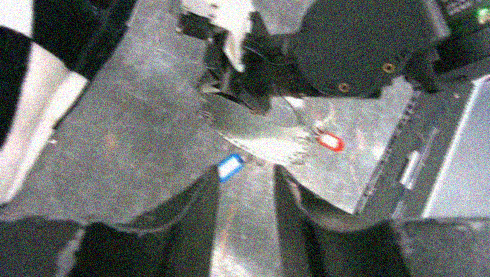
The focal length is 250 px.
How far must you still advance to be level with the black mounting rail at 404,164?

0.154 metres or so.

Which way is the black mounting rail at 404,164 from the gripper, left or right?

I'd say right.

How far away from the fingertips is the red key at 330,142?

I estimate 0.265 metres.

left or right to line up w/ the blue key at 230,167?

Pretty sure it's left.

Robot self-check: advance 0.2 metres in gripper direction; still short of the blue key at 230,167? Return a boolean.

False

